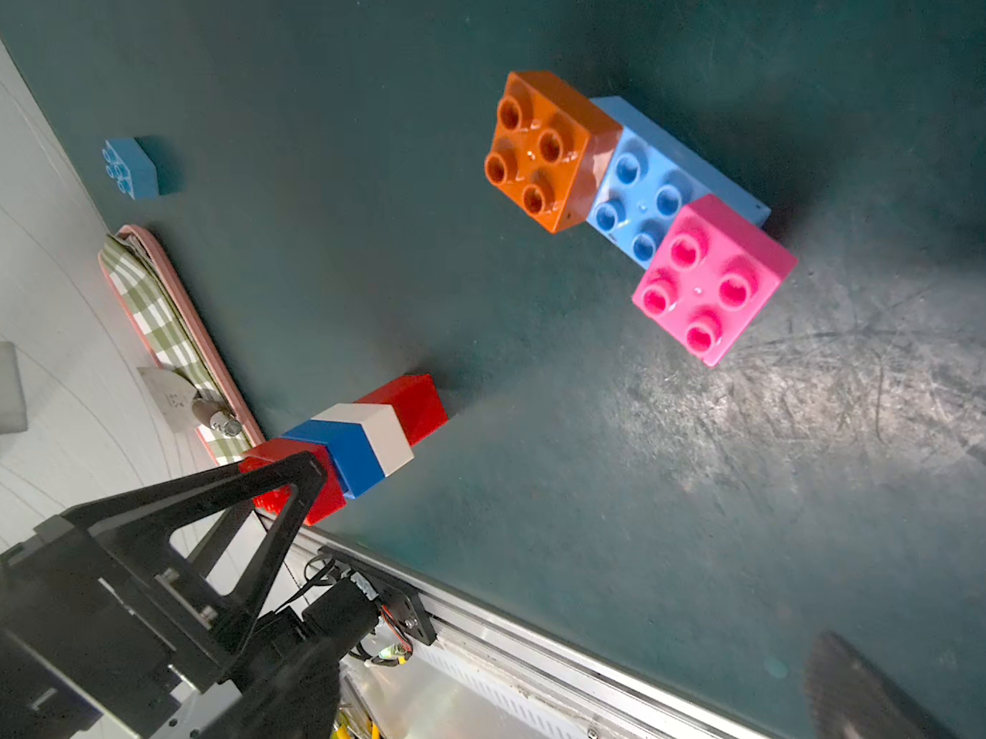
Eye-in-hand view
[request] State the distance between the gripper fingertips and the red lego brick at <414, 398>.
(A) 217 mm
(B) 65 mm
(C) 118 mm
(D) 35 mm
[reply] (A)
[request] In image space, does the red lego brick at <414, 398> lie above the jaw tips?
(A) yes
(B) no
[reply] (A)
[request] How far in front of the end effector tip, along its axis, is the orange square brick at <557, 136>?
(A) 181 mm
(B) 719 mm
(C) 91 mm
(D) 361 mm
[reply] (C)
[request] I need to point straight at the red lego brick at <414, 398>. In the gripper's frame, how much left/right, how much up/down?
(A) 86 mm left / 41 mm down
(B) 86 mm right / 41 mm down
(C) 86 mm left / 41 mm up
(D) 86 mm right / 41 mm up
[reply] (A)
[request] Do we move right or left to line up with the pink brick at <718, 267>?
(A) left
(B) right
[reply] (B)
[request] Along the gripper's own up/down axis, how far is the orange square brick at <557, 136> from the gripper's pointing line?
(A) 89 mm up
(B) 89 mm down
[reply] (A)
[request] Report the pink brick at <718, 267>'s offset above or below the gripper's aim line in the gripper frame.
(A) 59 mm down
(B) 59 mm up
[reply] (B)
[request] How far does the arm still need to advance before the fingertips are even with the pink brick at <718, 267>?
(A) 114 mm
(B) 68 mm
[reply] (B)
